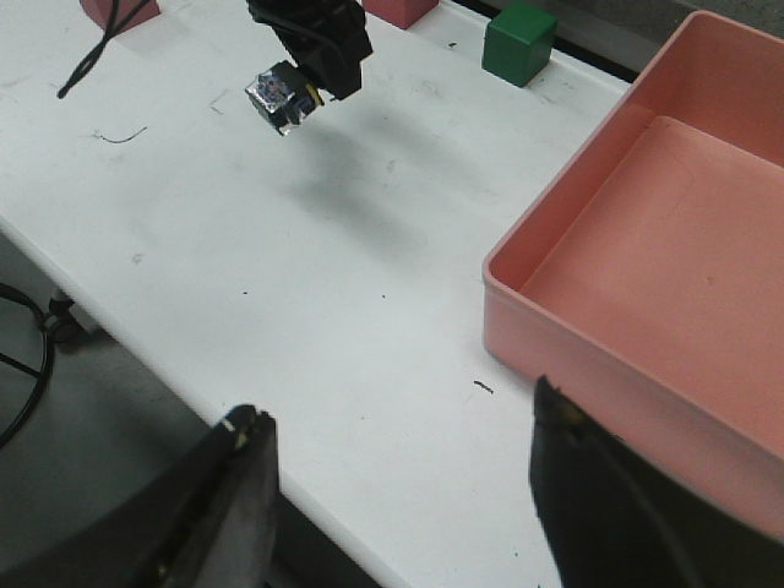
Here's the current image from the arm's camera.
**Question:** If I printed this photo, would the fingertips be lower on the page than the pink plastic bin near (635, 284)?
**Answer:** Yes.

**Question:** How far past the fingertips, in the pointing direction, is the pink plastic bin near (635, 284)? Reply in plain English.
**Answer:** Ignoring sideways offset, the pink plastic bin near (635, 284) is ahead of the fingertips along the tool axis by 13.0 inches.

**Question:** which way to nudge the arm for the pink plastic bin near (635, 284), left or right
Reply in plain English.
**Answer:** Relative to the end effector, the pink plastic bin near (635, 284) falls on the right.

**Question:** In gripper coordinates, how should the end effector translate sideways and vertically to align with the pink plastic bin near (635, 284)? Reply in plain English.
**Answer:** The alignment correction needed for the pink plastic bin near (635, 284) in gripper coordinates is 7.1 inches to the right and 3.7 inches down.

